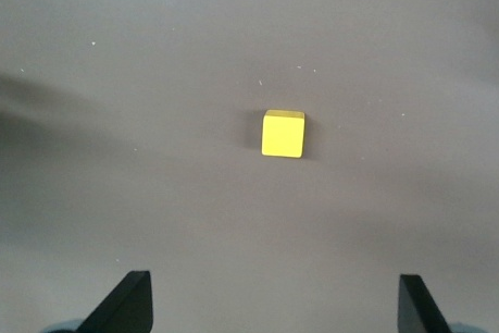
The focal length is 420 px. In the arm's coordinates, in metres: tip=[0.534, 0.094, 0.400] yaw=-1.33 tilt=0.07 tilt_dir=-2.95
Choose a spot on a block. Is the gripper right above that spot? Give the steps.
Block: at (283, 134)
Spot straight below the gripper: (296, 125)
Gap right in the image ≈ -0.016 m
Gap up in the image ≈ -0.011 m
Image right, in the arm's axes = (cos(yaw), sin(yaw)) = (cos(-1.33), sin(-1.33)) = (0.238, -0.971)
Image up, in the arm's axes = (-sin(yaw), cos(yaw)) = (0.971, 0.238)
Move = gap right · image right + gap up · image up = -0.016 · (0.238, -0.971) + (-0.011) · (0.971, 0.238) = (-0.014, 0.013) m
Goal = tip + move = (0.534, 0.094) + (-0.014, 0.013) = (0.520, 0.107) m
Length of the move = √((-0.014)² + 0.013²) = 0.019 m
Lined up (within 0.02 m)? 0.019 < 0.02, so yes
